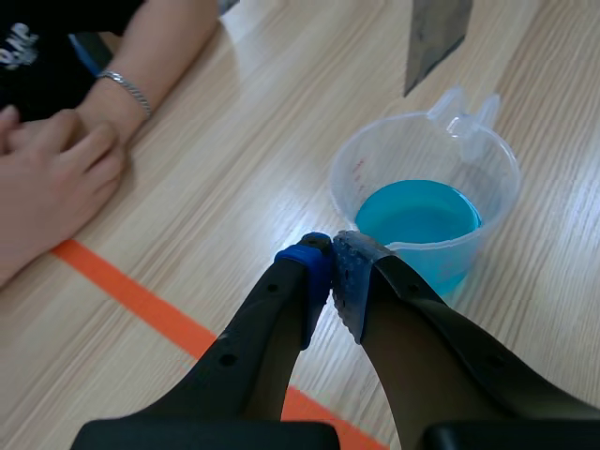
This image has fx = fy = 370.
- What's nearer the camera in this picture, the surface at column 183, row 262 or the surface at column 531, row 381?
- the surface at column 531, row 381
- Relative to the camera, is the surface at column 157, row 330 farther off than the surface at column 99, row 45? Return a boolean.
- false
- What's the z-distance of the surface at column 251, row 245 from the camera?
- 29.5 cm
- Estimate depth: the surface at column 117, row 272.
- 31.1 cm
